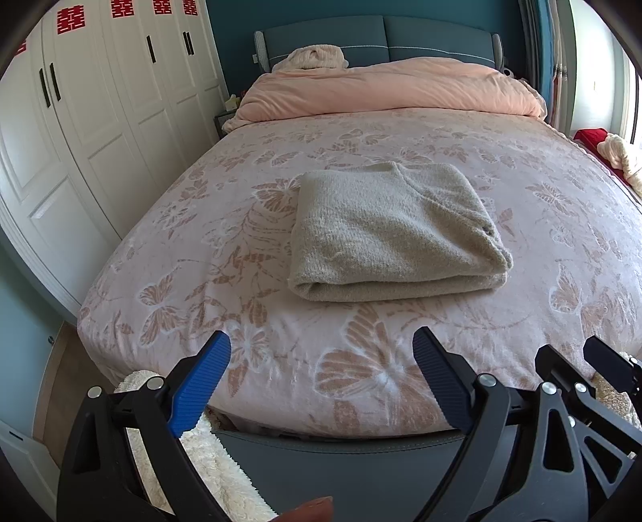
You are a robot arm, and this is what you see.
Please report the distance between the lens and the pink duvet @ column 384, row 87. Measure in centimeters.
about 81.2 centimeters

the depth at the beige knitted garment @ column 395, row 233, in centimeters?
about 24.6 centimeters

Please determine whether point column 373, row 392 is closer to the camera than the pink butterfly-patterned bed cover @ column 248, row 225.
yes

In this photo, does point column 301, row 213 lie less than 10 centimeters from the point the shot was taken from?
no

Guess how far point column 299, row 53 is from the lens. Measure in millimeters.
about 1159 millimeters

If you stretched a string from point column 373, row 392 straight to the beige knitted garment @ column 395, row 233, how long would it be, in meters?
about 0.158 meters

